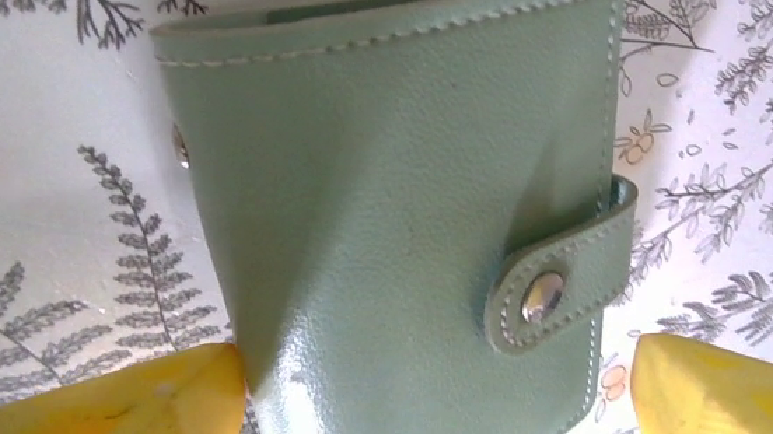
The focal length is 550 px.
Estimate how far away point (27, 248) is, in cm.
8.3
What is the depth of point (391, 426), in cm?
9.6
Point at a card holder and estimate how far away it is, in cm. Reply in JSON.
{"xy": [409, 209], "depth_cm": 8.2}
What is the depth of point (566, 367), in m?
0.118
